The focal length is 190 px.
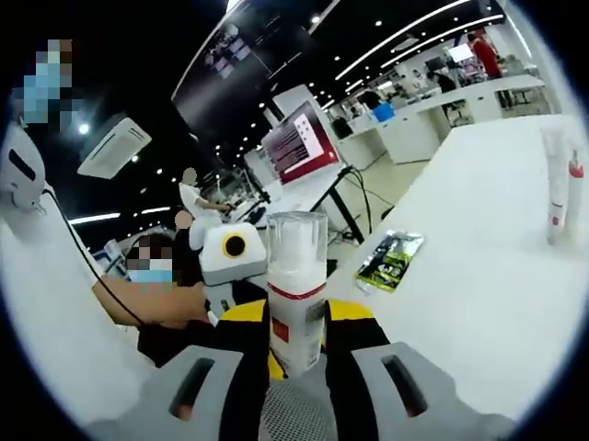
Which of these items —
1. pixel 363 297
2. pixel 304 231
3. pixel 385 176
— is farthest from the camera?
pixel 385 176

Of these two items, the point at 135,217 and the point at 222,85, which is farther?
the point at 135,217

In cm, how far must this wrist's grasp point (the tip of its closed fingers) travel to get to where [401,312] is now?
24.4

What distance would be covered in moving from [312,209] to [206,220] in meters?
0.300

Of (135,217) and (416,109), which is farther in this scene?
(135,217)

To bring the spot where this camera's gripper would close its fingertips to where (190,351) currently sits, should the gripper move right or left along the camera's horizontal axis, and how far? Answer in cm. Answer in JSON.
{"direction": "left", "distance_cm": 5.2}

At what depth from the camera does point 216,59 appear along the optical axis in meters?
0.471

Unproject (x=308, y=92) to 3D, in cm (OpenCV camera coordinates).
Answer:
(32.2, -319.8, 424.9)

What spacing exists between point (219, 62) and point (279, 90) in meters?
4.627

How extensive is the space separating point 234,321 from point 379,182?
2.986 metres

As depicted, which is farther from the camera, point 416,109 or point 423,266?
point 416,109

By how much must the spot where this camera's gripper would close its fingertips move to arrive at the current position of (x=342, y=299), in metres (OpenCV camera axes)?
(0.089, 0.121, 0.257)

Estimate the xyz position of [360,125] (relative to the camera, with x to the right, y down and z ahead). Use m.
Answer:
(1.139, -1.632, 3.062)

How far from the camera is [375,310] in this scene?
30.8 cm

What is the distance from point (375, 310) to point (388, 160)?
353.3 centimetres

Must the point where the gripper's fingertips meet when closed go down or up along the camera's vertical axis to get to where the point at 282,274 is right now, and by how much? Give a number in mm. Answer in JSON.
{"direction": "up", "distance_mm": 27}

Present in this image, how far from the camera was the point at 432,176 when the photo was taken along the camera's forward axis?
0.549 m

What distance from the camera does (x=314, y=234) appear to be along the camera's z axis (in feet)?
0.305

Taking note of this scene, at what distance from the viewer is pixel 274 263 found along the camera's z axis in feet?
0.318

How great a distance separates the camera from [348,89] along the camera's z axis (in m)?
4.489

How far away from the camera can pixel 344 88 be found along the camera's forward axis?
4488 mm

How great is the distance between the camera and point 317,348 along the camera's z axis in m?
0.103

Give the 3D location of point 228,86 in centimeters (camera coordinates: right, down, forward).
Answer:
(-23.3, -45.1, 53.4)

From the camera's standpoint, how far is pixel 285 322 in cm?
9.5

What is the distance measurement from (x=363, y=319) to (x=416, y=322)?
247 mm

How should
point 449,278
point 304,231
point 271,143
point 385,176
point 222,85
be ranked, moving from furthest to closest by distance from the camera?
point 385,176 → point 271,143 → point 222,85 → point 449,278 → point 304,231

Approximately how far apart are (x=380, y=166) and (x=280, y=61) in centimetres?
323.7
